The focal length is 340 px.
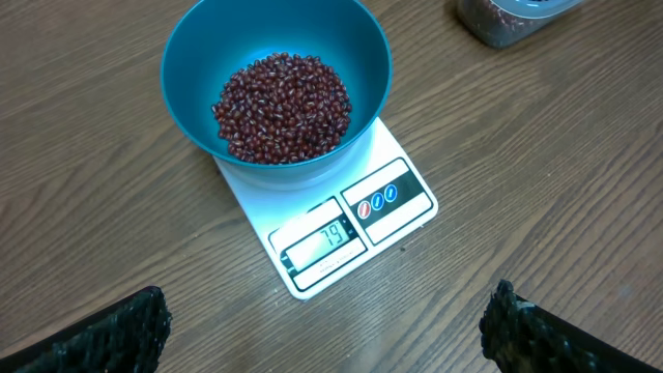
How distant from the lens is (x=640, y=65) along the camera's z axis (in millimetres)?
381

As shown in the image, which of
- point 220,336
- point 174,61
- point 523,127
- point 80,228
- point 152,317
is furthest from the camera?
point 523,127

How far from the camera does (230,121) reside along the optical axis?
28.2 cm

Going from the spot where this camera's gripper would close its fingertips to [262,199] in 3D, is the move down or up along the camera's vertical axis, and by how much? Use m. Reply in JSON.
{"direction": "up", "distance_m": 0.023}

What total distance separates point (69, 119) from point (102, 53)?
0.277 ft

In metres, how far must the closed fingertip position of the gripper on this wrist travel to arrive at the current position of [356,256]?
0.20

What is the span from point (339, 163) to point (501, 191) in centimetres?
16.3

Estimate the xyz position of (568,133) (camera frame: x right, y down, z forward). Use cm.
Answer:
(24.6, -5.7, 34.9)

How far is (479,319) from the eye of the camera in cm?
28.7

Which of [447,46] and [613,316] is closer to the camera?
[613,316]

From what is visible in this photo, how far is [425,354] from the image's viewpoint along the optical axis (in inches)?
10.89

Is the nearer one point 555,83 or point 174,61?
point 174,61

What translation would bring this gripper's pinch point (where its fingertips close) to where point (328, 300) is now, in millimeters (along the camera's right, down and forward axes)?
(-3, 63, 193)

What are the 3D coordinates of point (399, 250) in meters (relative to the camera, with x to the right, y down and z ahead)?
(0.059, 0.056, 0.304)

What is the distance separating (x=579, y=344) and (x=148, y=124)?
0.37m

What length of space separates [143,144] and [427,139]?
0.28 meters

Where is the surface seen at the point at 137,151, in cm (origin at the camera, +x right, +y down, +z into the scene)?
(-19.3, -3.5, 32.8)

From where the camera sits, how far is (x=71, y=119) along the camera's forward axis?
0.34 metres

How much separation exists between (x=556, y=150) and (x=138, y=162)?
419mm

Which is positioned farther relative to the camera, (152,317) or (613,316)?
(613,316)

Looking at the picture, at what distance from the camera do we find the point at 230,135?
281 mm

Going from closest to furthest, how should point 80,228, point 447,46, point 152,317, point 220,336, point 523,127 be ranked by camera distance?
point 152,317, point 220,336, point 80,228, point 523,127, point 447,46

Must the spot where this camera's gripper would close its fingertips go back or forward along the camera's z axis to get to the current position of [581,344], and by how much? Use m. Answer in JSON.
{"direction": "back", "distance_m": 0.031}

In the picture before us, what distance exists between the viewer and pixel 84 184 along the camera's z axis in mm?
316

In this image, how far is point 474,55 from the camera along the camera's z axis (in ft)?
1.24

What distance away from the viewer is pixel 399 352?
0.28 meters

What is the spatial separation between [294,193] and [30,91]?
0.30m
